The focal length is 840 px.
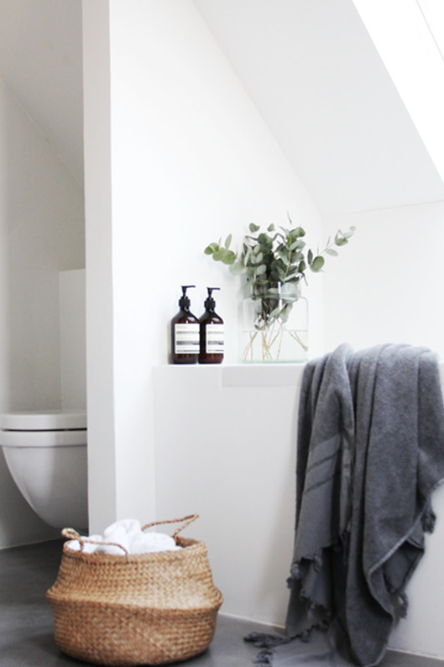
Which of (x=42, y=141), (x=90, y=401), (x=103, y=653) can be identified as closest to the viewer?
(x=103, y=653)

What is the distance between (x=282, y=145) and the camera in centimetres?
302

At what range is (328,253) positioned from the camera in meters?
3.06

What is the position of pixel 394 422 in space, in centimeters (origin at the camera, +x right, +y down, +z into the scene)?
(37, 19, 183)

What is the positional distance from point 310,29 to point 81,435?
1441 mm

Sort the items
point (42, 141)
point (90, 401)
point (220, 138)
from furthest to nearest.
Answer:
1. point (42, 141)
2. point (220, 138)
3. point (90, 401)

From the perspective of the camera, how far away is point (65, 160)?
336 cm

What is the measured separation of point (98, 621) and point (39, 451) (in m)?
0.93

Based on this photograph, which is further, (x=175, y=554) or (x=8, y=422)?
(x=8, y=422)

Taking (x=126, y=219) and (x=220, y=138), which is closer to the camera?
(x=126, y=219)

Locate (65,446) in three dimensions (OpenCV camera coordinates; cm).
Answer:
(-49, 36, 262)

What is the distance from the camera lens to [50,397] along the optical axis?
10.7ft

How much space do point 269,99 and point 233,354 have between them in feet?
2.89

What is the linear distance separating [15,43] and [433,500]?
2174 millimetres

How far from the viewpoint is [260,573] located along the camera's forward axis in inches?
84.1

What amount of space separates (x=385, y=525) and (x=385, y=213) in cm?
158

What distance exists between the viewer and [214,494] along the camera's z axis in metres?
2.23

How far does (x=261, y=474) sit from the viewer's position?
2.15 meters

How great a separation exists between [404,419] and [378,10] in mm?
1417

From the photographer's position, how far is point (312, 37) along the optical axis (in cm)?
261

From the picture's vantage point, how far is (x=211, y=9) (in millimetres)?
2661

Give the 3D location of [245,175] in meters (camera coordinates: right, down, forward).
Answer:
(0.08, -0.53, 2.83)
